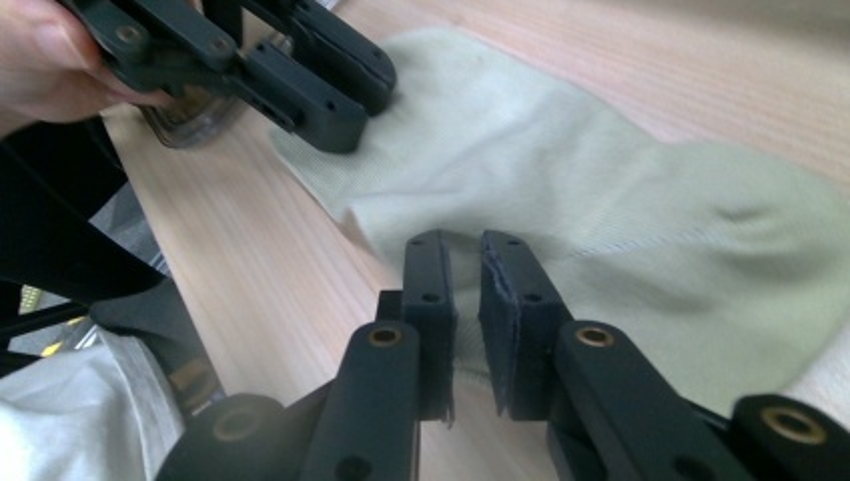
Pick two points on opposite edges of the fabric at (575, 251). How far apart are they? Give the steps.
True size ≈ 17.6 cm
Endpoints: (273, 133), (822, 348)
Apparent size = √((822 - 273)² + (348 - 133)²) = 590 px
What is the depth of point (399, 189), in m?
0.130
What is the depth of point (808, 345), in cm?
8.2
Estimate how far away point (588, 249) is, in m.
0.091
